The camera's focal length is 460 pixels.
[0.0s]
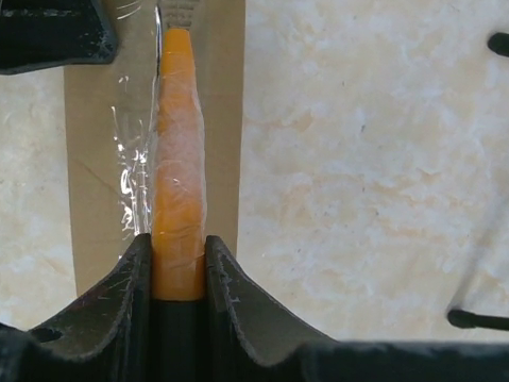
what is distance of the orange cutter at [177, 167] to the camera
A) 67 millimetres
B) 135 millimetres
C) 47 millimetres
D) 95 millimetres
B
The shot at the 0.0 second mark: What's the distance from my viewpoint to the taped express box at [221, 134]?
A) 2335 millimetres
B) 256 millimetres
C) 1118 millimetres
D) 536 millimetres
B
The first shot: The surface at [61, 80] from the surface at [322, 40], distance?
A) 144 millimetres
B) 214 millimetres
B
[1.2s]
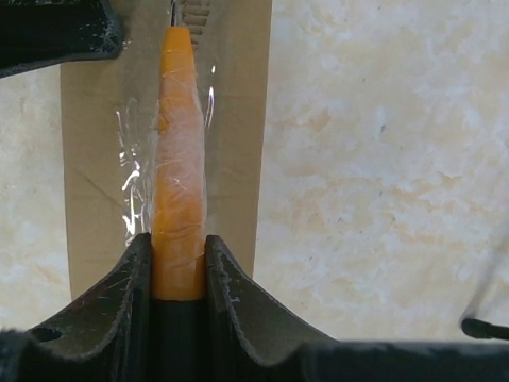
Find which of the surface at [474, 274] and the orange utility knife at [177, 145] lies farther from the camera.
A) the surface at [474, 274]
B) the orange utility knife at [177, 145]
A
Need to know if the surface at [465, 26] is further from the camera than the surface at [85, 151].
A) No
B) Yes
B
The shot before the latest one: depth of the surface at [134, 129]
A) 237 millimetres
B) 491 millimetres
A
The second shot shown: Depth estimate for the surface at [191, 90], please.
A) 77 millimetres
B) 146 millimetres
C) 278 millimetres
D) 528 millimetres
B
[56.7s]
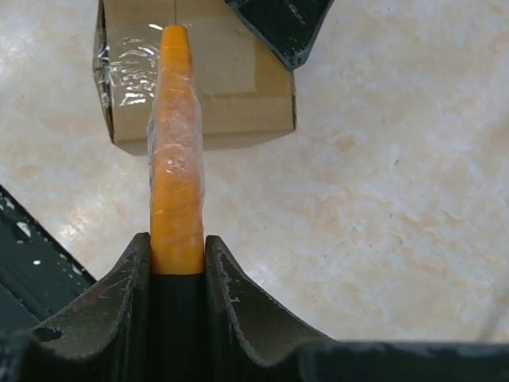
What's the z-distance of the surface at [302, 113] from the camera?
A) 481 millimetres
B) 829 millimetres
A
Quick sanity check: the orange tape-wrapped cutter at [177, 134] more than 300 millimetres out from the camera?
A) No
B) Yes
A
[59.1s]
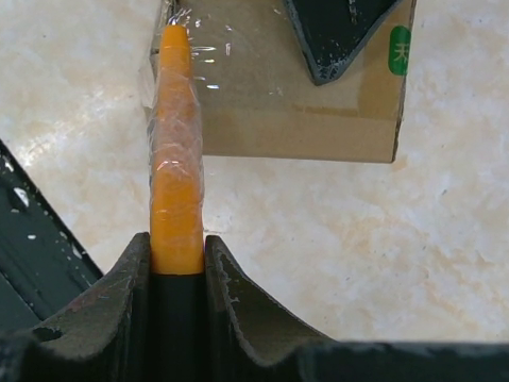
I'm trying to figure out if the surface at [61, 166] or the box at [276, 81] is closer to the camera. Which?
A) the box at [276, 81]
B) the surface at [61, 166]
A
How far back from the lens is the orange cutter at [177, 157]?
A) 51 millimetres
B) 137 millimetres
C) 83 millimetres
B
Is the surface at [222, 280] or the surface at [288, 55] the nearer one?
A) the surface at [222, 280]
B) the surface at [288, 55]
A
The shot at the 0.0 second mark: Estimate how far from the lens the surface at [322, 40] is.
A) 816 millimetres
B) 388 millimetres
B
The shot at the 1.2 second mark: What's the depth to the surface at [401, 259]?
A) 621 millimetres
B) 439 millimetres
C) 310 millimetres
B
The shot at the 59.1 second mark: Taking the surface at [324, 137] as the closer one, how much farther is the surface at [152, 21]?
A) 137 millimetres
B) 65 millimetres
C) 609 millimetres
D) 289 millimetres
A
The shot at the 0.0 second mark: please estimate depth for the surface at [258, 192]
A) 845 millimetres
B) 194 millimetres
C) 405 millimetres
C
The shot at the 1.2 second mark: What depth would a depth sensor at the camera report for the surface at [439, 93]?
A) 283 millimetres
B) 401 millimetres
B
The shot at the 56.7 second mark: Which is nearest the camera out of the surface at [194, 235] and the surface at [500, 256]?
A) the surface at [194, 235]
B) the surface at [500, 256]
A
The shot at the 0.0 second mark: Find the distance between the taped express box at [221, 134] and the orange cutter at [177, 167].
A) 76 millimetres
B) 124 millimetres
B
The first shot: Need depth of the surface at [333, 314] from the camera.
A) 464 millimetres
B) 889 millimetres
A
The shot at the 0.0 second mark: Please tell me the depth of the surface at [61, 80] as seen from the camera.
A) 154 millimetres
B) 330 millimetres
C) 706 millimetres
B
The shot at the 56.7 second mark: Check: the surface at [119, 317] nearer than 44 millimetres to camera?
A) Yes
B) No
B
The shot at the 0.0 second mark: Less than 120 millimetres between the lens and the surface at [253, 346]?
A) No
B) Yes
B
